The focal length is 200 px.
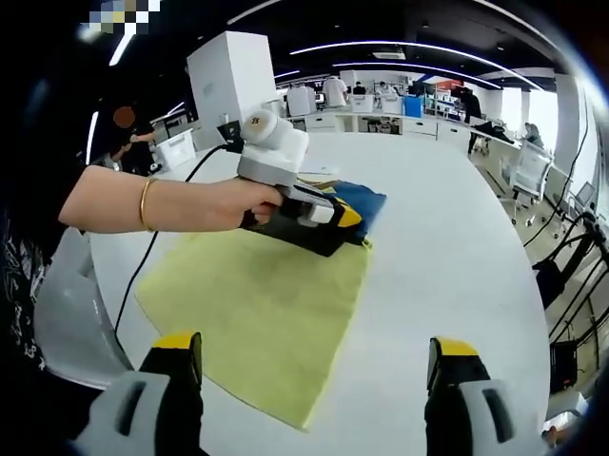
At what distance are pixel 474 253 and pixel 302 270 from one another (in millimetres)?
260

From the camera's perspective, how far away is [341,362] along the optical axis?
0.531ft

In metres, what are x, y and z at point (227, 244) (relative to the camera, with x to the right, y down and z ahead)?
(-0.142, 0.001, 0.317)

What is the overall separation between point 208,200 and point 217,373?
0.581 ft

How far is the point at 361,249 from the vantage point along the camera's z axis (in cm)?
27.0

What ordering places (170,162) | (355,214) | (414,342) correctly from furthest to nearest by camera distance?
(170,162) > (355,214) > (414,342)

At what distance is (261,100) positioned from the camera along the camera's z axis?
2.420 metres

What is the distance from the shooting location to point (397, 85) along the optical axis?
413.2 cm

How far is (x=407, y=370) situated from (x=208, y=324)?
0.732 feet

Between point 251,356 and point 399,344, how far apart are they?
147mm

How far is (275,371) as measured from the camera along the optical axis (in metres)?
0.161

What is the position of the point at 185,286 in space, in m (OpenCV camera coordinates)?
(-0.194, 0.065, 0.256)

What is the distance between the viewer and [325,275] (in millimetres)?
244

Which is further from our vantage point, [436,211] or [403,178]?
[403,178]

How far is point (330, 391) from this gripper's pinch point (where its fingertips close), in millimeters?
76

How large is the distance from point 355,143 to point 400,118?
61.52 inches

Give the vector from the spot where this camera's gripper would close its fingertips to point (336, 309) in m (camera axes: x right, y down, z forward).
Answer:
(0.015, 0.015, 0.080)

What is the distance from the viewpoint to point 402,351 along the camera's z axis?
0.159m

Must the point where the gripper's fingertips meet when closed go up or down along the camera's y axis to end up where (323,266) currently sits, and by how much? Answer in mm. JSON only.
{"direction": "up", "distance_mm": 26}

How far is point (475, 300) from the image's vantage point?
177 mm

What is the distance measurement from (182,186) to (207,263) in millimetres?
159

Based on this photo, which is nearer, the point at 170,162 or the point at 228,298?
the point at 228,298

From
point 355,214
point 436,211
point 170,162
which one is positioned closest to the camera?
point 355,214

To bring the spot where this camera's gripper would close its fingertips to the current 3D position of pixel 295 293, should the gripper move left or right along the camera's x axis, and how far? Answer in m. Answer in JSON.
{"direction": "left", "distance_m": 0.031}

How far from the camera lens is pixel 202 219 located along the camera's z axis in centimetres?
17.9

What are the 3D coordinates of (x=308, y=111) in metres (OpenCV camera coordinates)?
(-0.044, -1.625, 2.068)
